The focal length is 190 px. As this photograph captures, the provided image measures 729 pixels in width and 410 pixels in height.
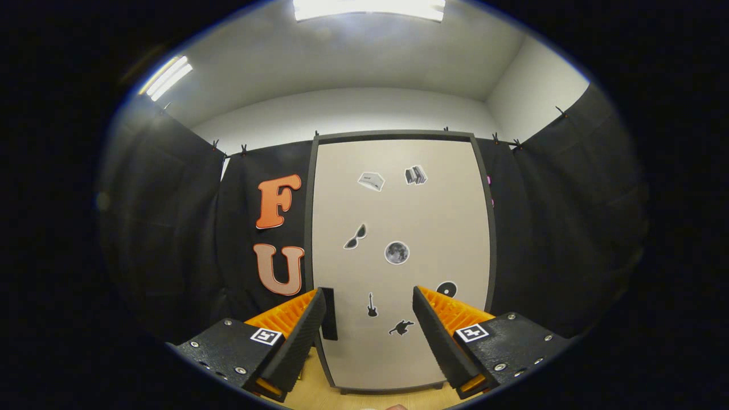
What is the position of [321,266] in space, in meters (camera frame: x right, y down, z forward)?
(-0.092, 0.118, 0.335)

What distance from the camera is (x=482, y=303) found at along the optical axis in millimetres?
299

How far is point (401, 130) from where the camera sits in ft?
1.233

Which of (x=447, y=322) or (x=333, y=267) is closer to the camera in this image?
(x=447, y=322)

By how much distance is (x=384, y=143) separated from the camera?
1.222 feet

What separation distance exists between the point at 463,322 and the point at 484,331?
0.85 inches

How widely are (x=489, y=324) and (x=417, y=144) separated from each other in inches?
15.30

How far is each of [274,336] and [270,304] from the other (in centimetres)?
106.3

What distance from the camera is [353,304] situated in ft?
1.029

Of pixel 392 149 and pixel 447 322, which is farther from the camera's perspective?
pixel 392 149

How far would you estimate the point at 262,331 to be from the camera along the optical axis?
0.205 feet

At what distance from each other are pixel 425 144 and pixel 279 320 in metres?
0.413

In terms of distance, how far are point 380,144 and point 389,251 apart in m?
0.251

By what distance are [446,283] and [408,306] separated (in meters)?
0.088

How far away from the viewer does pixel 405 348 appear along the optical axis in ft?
0.934

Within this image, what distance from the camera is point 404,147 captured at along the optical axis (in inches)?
14.54

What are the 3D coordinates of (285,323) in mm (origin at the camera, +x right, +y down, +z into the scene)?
(-50, 76, 84)

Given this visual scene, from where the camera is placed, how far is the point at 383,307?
311 mm

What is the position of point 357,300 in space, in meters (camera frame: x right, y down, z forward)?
(-0.022, 0.191, 0.315)

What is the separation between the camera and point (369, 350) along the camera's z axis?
0.947 ft
